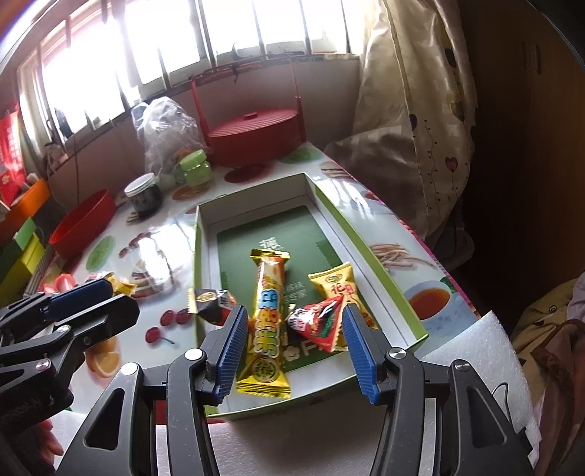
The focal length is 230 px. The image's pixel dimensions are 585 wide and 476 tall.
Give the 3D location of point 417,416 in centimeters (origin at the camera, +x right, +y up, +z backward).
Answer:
(3.6, -5.0, -4.2)

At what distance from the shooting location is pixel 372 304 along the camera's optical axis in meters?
0.173

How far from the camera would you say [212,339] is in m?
0.085

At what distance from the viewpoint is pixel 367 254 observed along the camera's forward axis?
18.0cm

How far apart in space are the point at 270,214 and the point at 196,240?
10.3 cm

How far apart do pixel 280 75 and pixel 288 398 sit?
703 mm

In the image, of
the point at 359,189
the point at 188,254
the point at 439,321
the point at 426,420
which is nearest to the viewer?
the point at 426,420

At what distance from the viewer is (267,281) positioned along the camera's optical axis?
18.4 cm

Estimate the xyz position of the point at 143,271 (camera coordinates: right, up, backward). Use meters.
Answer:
(-0.200, -0.043, -0.257)

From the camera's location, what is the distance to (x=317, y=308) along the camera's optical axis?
6.05 inches

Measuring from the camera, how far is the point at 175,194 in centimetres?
41.6

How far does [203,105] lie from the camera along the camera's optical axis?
515 mm

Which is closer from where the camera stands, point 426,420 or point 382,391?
point 382,391

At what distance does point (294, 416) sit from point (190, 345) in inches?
4.38

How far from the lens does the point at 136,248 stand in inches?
11.78

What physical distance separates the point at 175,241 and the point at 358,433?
1.012 feet

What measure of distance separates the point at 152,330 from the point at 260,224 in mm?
178

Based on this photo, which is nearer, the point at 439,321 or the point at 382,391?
the point at 382,391

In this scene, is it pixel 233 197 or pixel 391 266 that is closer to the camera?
pixel 391 266

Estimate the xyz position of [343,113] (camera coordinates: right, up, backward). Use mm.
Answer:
(161, 399, -642)

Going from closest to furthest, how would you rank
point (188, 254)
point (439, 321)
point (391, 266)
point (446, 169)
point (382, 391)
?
point (382, 391)
point (439, 321)
point (391, 266)
point (188, 254)
point (446, 169)

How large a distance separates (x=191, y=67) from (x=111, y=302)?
683 mm

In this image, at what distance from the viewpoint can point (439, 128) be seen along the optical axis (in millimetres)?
442
